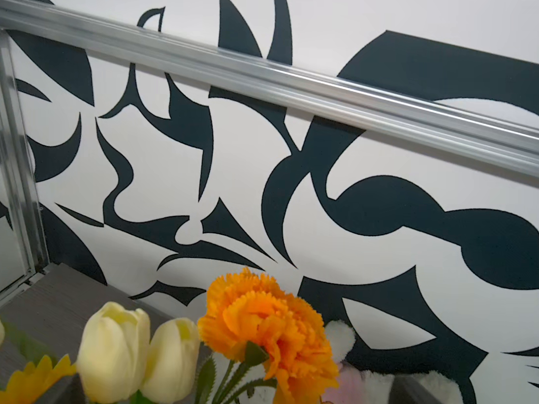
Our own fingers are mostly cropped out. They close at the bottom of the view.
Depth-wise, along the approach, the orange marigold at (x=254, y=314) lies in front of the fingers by 5.8 centimeters.
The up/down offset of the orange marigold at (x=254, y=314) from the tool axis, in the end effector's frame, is 2.9 centimeters down.
